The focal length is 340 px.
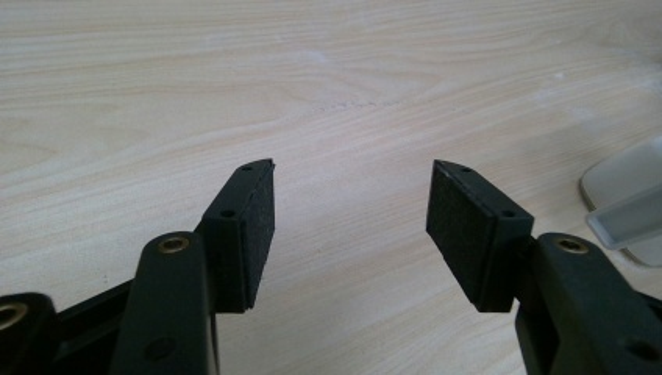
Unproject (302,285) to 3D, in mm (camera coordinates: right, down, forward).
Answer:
(-14, 46, 159)

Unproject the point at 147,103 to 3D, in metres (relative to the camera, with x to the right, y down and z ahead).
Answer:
(-0.101, -0.046, 0.186)

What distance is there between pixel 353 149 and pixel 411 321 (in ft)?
0.324

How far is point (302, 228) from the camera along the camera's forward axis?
0.564 feet

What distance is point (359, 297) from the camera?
0.163 meters

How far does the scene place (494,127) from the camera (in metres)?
0.238

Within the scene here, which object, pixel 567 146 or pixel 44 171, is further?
pixel 567 146

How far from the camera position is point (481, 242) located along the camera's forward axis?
0.082 m

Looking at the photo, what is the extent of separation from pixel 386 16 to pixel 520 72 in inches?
4.67

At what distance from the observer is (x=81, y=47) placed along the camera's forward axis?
19.3 cm

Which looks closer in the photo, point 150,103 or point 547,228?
point 150,103

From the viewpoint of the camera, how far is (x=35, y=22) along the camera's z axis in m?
0.193

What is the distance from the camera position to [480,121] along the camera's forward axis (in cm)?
23.8

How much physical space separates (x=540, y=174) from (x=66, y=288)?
0.888 ft

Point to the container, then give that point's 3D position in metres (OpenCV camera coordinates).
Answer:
(628, 208), at (0.148, 0.010, 0.167)

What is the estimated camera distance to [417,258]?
0.587ft

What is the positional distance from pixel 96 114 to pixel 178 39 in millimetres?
71

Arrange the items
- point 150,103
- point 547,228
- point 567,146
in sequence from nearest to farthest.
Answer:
point 150,103 < point 547,228 < point 567,146
